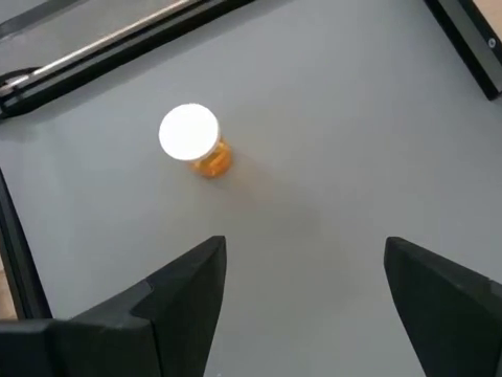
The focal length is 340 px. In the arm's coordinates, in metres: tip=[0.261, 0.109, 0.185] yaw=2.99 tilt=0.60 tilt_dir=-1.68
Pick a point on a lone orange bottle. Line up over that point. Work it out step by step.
Lone orange bottle: pixel (199, 141)
Where the gripper would land: (295, 269)
Offset right in the picture ~ -0.070 m
Offset up in the picture ~ 0.088 m
Picture right, in the arm's axes = (cos(yaw), sin(yaw)) = (cos(2.99), sin(2.99)) = (-0.989, 0.151)
Picture up, in the arm's axes = (-sin(yaw), cos(yaw)) = (-0.151, -0.989)
Move = offset right * picture right + offset up * picture up = -0.070 * (-0.989, 0.151) + 0.088 * (-0.151, -0.989) = (0.056, -0.098) m
Goal = tip + move = (0.261, 0.109) + (0.056, -0.098) = (0.317, 0.011) m
Length of the move = sqrt(0.056**2 + (-0.098)**2) = 0.113 m
Already lined up (within 0.02 m)? 0.113 >= 0.02, so no
